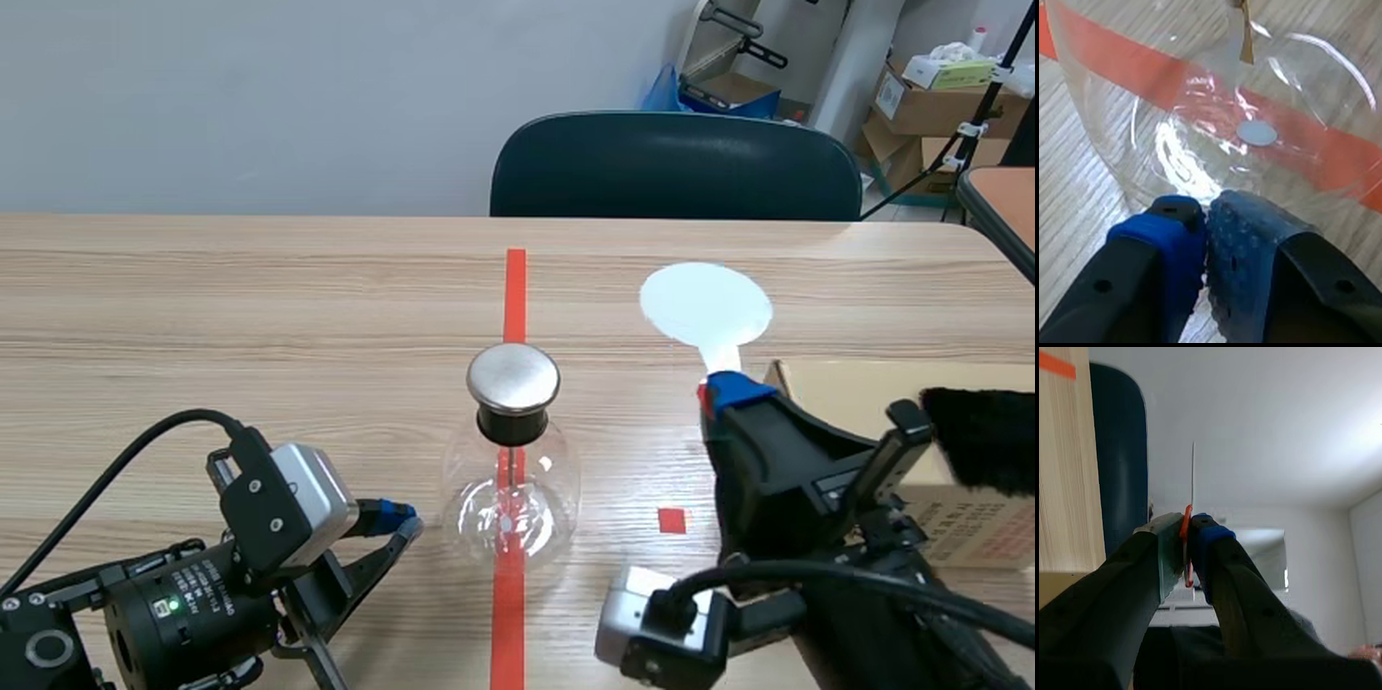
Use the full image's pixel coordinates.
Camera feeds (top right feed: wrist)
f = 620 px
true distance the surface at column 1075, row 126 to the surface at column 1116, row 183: 3.0 centimeters.
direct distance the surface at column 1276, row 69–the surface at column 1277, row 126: 2.2 centimeters.
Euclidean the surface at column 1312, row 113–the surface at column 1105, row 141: 6.5 centimeters.
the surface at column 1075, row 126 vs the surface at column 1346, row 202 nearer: The surface at column 1346, row 202.
